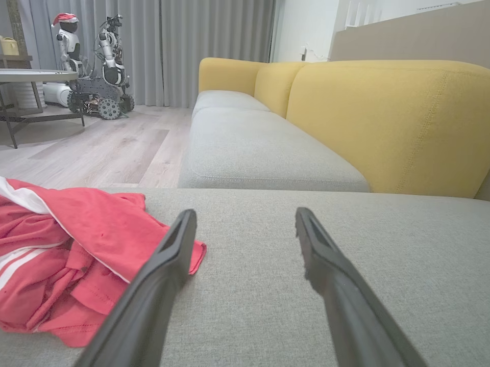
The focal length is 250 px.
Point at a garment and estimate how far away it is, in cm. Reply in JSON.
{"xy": [54, 247], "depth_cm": 25.5}
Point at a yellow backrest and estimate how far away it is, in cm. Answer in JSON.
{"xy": [410, 116], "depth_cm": 66.0}
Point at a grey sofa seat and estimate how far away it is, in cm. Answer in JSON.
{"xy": [460, 261], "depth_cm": 33.9}
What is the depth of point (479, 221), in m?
0.464
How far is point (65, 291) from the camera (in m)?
0.239
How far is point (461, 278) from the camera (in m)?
0.311
